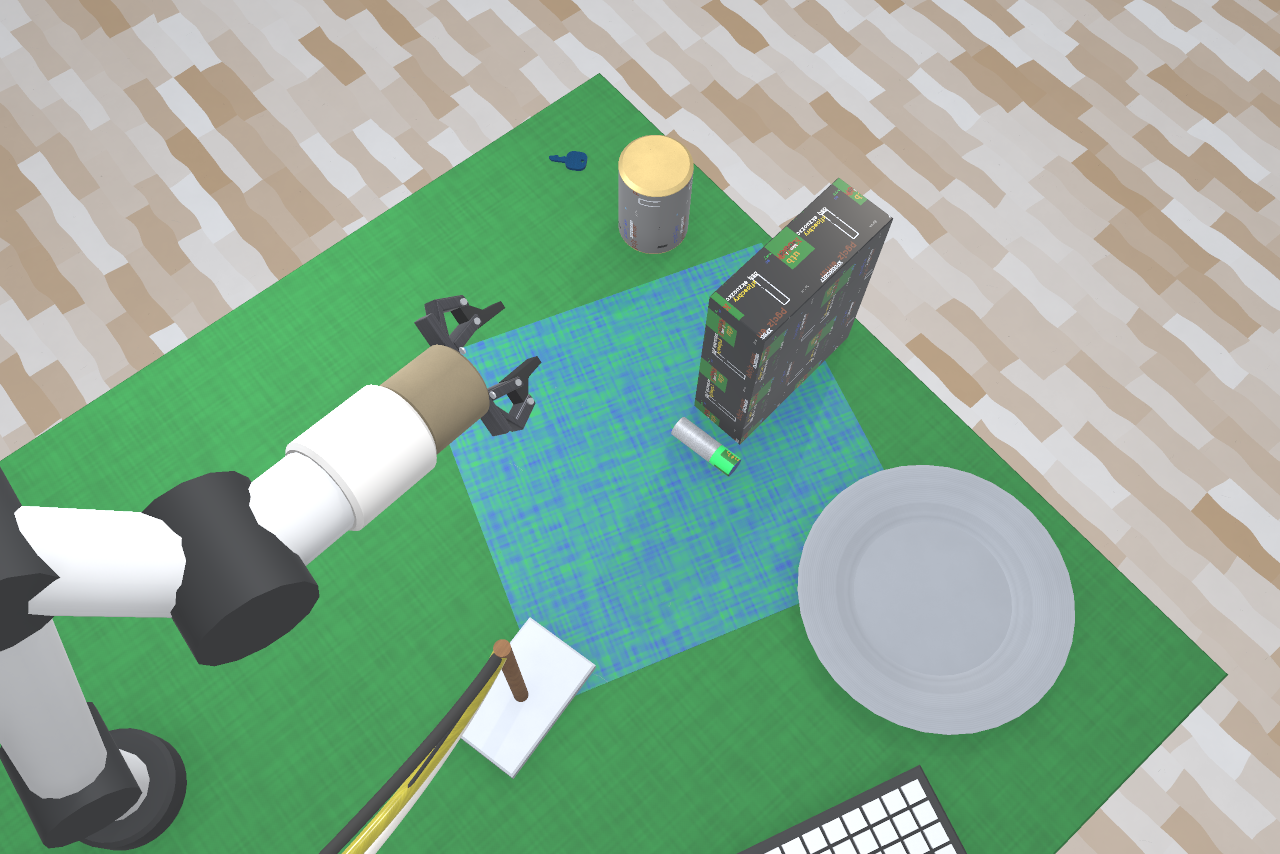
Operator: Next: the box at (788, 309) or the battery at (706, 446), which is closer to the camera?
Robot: The box.
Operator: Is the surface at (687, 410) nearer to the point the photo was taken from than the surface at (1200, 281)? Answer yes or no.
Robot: Yes.
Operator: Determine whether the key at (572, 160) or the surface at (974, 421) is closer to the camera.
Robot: The key at (572, 160).
